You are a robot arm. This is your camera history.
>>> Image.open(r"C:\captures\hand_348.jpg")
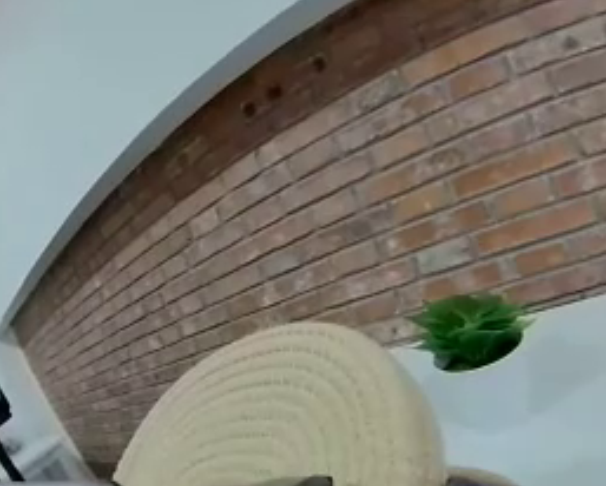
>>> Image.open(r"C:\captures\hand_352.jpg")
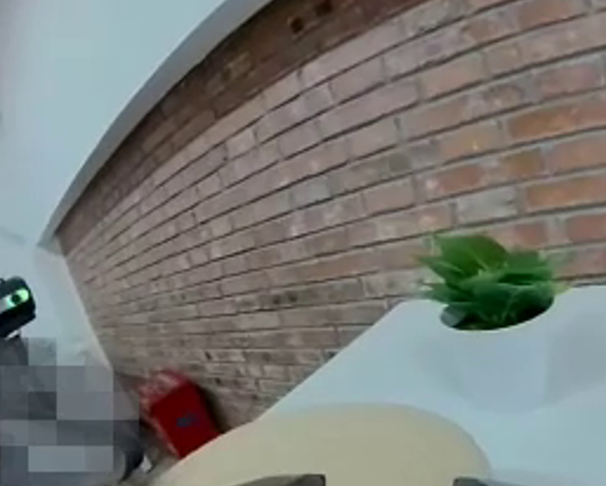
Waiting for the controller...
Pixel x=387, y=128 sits 67.0 cm from the camera.
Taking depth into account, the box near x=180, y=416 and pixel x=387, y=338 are 118.3 cm apart.
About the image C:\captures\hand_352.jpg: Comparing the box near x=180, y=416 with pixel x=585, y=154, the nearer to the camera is pixel x=585, y=154.
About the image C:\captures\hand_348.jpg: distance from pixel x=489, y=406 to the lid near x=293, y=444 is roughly 29.4 cm
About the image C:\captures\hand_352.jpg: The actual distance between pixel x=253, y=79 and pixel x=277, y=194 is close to 28.5 cm.
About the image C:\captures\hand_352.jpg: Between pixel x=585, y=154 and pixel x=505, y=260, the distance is 34.1 cm.
